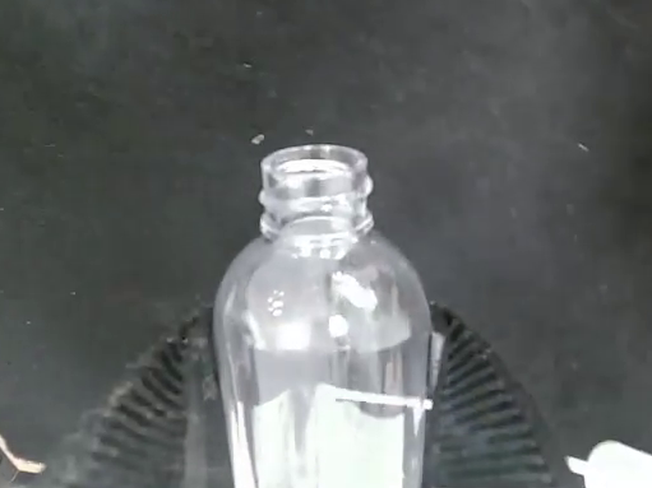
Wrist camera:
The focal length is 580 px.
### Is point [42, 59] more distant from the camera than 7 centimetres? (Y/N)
Y

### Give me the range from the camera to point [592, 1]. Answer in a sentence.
From the lens, point [592, 1] is about 14.7 centimetres away.

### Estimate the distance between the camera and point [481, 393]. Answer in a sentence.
The depth at point [481, 393] is 10.3 centimetres.

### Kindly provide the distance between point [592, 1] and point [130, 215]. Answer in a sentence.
The 3D distance between point [592, 1] and point [130, 215] comes to 13.9 centimetres.

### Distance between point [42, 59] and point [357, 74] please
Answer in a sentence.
The 3D distance between point [42, 59] and point [357, 74] comes to 8.4 centimetres.

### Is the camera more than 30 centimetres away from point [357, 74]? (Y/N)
N

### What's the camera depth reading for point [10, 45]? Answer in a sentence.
The depth at point [10, 45] is 15.4 centimetres.

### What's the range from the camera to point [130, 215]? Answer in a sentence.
The distance from the camera to point [130, 215] is 17.4 centimetres.

